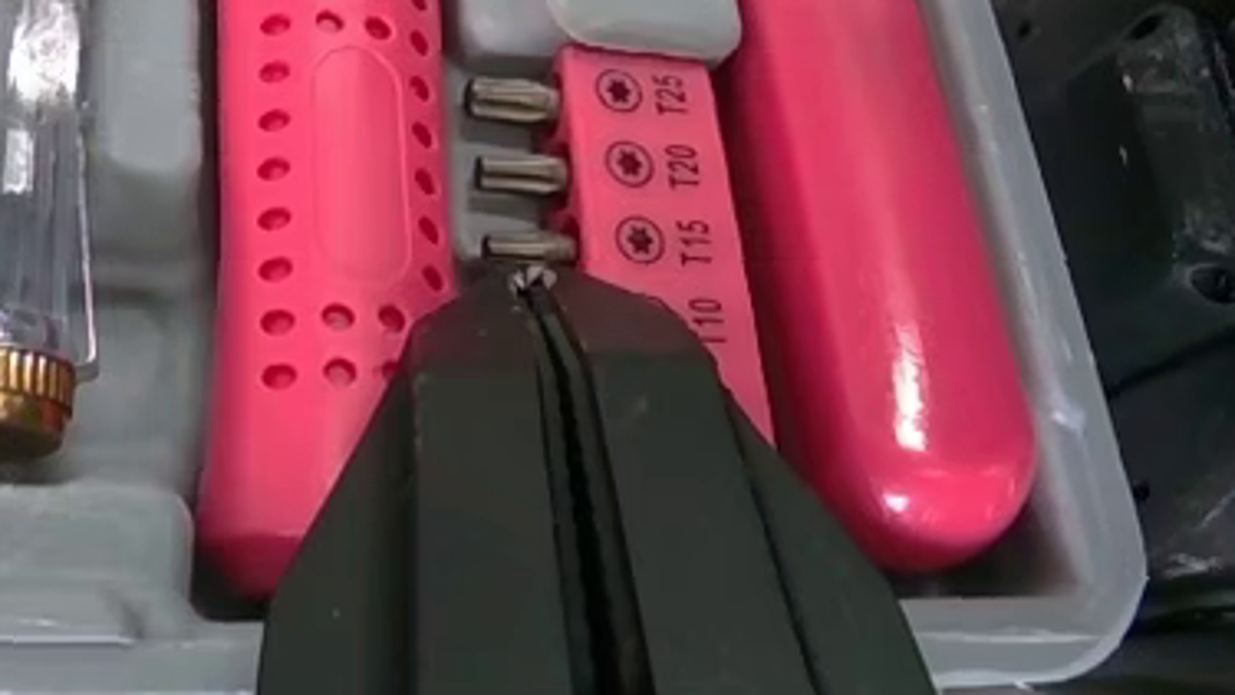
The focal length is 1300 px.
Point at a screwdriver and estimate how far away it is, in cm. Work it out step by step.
Pixel: (327, 24)
Edges: (220, 5), (437, 12)
Size in the image = sqrt((437 - 220)^2 + (12 - 5)^2) = 217 px
True size ≈ 1.9 cm
Distance = focal length * true size / size in the image = 1300 * 1.9 / 217 = 11.4 cm
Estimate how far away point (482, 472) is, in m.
0.068
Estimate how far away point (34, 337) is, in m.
0.091
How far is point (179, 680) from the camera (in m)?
0.087
